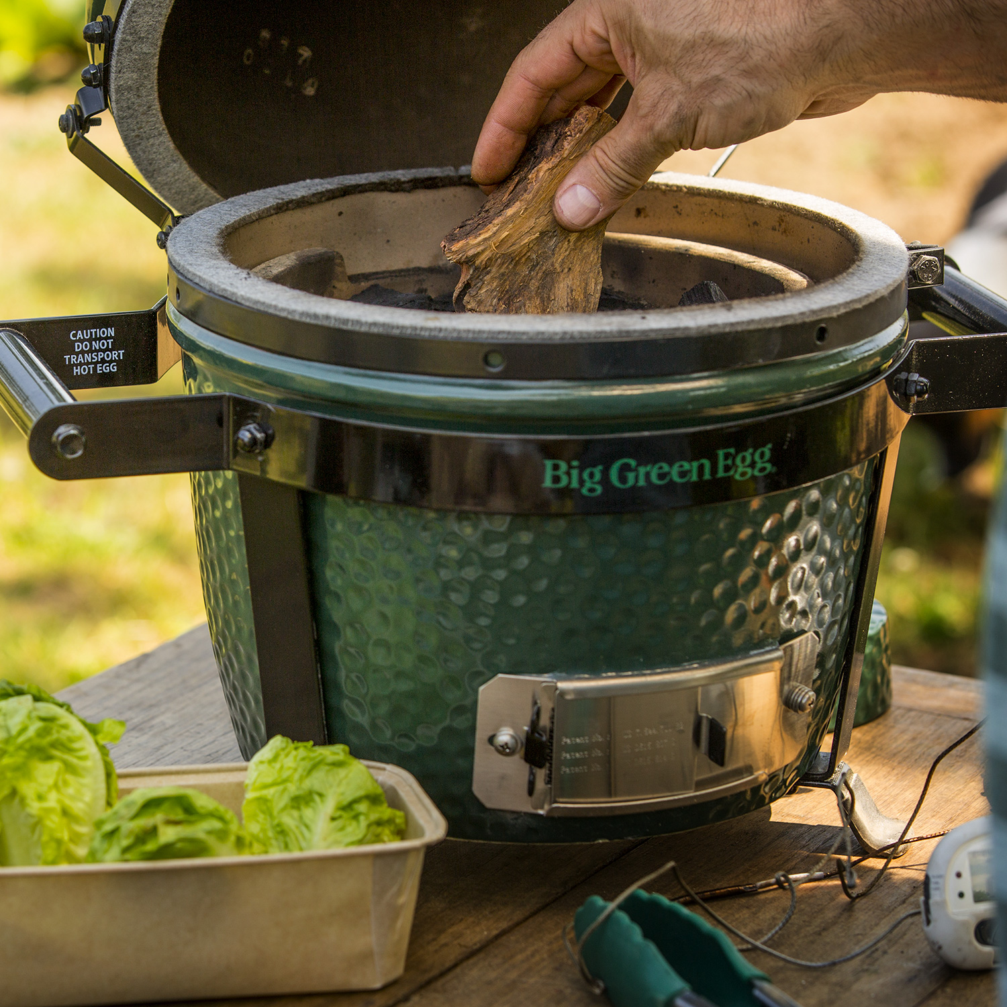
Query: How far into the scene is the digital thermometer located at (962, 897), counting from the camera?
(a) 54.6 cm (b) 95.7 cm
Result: b
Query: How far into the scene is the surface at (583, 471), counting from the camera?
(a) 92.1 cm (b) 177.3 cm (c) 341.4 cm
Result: a
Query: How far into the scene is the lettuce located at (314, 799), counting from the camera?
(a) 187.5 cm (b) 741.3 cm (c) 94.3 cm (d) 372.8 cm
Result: c
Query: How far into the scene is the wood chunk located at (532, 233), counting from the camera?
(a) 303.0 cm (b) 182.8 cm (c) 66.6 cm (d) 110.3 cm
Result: d
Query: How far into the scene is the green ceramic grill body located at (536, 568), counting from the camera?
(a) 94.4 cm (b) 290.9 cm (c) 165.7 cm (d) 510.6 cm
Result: a
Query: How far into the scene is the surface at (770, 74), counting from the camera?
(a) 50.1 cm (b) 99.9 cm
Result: b
